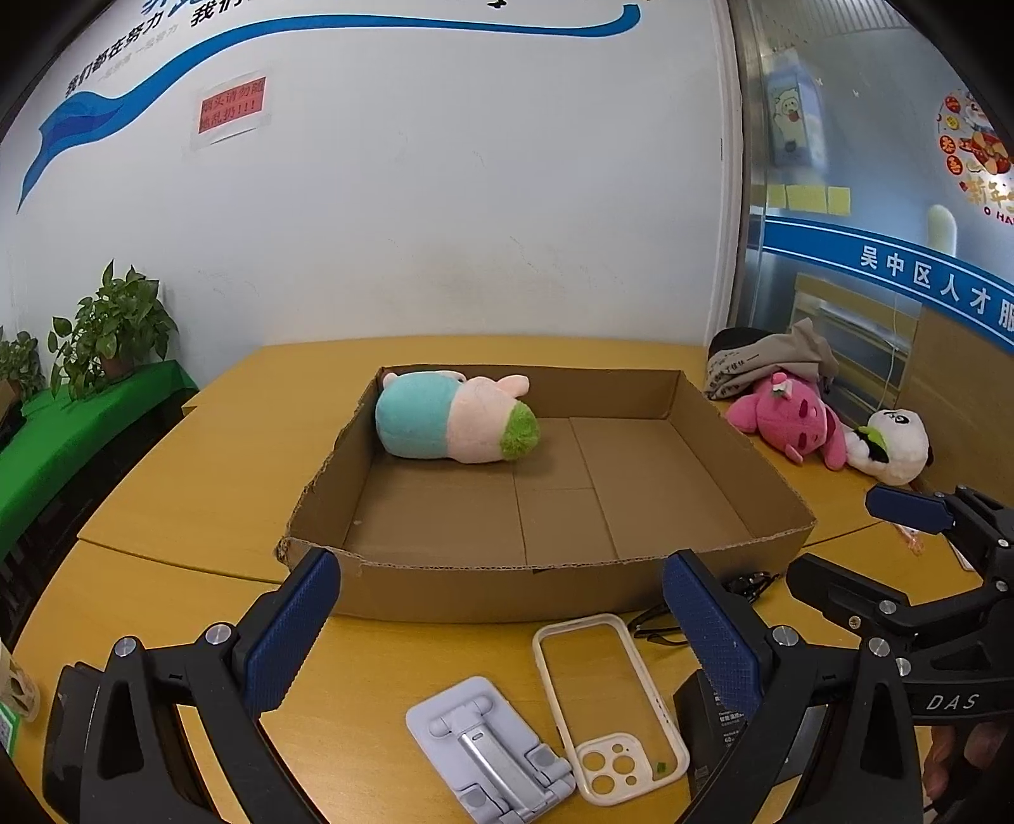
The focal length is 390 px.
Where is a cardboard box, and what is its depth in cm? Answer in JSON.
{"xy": [635, 473], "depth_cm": 45.1}
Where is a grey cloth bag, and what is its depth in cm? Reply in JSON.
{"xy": [800, 350], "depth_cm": 53.5}
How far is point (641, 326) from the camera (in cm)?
100.6
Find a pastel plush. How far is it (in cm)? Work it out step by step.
Position in the image: (442, 413)
Edge pixels: (375, 411), (537, 422)
Span in pixels = √((537 − 375)² + (422 − 411)²) = 162 px
Physical span ≈ 17.7 cm
Depth = focal length × physical span ÷ span in pixels = 390 × 17.7 ÷ 162 = 42.6 cm
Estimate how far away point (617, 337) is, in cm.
101.8
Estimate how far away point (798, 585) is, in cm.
10.5
